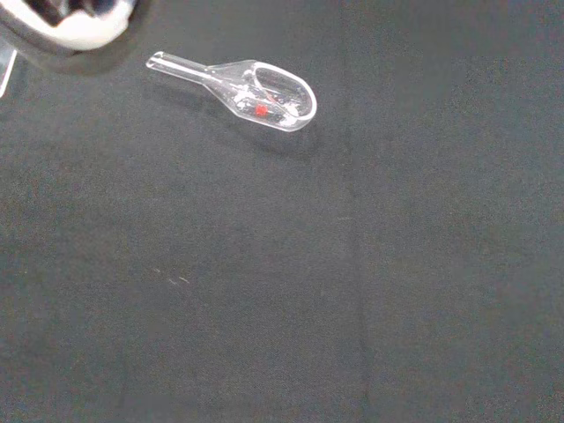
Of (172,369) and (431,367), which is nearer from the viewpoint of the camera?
(172,369)

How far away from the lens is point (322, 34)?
0.407 metres

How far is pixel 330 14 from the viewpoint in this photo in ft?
1.382

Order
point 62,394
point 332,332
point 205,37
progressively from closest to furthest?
point 62,394 < point 332,332 < point 205,37

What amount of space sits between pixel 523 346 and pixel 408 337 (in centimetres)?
7.3

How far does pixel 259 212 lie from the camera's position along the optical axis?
0.316 m

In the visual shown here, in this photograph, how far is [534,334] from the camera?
0.323 meters

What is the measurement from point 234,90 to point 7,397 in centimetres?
21.2

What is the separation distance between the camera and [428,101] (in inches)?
15.74

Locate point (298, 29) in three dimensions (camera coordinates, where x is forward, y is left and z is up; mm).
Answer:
(403, -10, 137)

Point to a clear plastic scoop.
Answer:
[265, 92]

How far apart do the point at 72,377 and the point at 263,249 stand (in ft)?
0.379

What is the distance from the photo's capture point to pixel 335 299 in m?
0.301

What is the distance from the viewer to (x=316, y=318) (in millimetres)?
292

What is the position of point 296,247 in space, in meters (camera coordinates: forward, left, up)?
(0.311, -0.007, -0.020)

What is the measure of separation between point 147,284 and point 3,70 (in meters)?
0.158

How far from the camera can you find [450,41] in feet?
1.450

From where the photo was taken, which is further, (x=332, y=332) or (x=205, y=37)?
(x=205, y=37)
